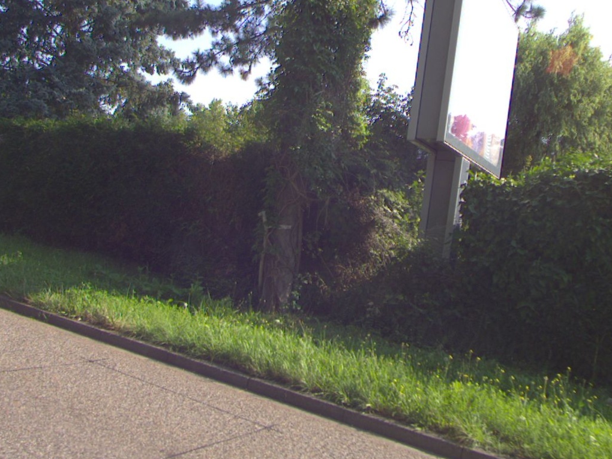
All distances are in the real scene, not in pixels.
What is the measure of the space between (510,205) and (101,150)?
8054 millimetres

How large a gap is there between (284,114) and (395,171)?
1.88 m

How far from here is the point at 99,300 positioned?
7239mm

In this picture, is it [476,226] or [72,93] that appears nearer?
[476,226]

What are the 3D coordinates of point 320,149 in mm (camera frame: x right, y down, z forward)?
(196, -1086, 8325)

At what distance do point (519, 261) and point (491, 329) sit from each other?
0.90m

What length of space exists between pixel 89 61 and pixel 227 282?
11.4 m

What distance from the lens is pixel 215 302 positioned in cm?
804

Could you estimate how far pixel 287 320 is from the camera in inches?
315

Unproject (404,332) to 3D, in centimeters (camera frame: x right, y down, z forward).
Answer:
(129, 130, 779)

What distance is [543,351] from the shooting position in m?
7.02

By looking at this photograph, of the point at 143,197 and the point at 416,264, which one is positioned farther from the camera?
the point at 143,197

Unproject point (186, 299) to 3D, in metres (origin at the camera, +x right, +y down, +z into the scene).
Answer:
(-1.66, 0.93, 8.18)

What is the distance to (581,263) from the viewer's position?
682 cm

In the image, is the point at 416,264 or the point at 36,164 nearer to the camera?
the point at 416,264

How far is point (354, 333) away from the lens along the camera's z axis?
7690mm

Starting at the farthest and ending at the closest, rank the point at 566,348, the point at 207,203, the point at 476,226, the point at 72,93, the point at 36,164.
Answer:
the point at 72,93
the point at 36,164
the point at 207,203
the point at 476,226
the point at 566,348

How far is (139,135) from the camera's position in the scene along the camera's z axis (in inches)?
439

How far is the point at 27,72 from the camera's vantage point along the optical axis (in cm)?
1724

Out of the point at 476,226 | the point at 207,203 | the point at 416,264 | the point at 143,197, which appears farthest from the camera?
the point at 143,197

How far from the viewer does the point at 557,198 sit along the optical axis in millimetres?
6917

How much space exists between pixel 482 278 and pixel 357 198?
1.98 metres

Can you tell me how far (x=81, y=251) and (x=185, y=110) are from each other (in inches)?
351
